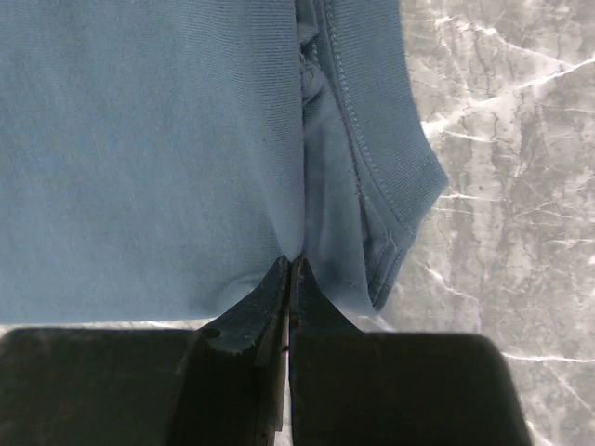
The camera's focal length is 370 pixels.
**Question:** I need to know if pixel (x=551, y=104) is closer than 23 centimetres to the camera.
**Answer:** yep

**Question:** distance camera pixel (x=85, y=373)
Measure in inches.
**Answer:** Looks like 1.2 inches.

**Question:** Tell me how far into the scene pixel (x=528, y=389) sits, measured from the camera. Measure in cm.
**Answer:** It's roughly 18.3 centimetres from the lens.

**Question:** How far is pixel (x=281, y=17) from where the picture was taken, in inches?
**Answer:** It's roughly 4.5 inches from the lens.

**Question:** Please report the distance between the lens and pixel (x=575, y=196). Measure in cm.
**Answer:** 14.1 centimetres, roughly.

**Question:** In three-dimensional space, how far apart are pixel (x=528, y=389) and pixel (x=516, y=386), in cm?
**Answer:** 0.6 centimetres or so.

